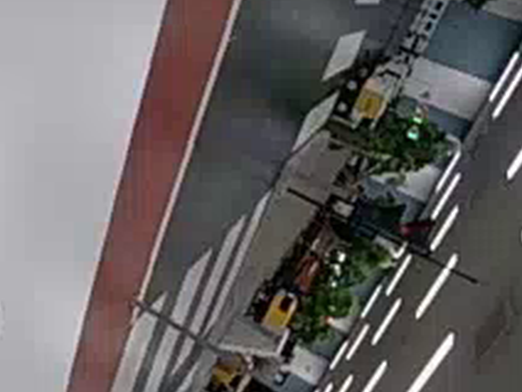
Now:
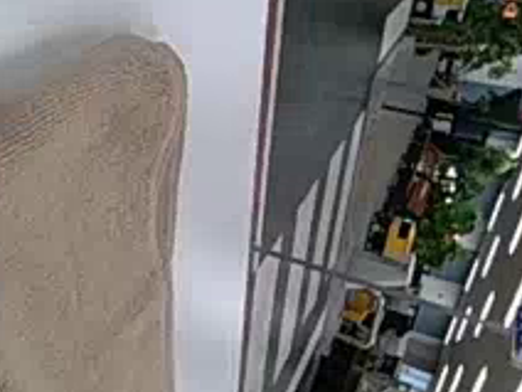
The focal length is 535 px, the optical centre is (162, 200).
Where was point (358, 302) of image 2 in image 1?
[229, 362]
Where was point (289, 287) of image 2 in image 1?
[163, 341]
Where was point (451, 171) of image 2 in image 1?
[341, 256]
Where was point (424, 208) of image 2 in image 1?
[309, 286]
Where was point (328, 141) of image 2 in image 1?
[231, 212]
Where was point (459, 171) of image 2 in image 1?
[347, 258]
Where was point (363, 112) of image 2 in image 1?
[268, 192]
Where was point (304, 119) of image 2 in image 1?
[210, 191]
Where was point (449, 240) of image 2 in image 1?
[323, 321]
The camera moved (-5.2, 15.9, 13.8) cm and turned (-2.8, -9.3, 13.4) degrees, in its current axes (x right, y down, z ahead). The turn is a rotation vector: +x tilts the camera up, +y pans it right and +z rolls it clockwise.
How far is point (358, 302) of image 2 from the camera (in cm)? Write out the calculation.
In image 1: (229, 362)
Lens distortion: small
Without the rotation = (229, 362) rotated by (2.8, 9.3, -13.4) degrees = (352, 309)
Shift in y = 309 - 302 = 7 px, too small to triangulate
Estimated depth ≈ 827.5 cm
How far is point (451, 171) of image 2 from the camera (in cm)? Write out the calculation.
In image 1: (341, 256)
Lens distortion: small
Without the rotation = (341, 256) rotated by (2.8, 9.3, -13.4) degrees = (449, 176)
Shift in y = 176 - 171 = 5 px, too small to triangulate
Estimated depth ≈ 1222.8 cm
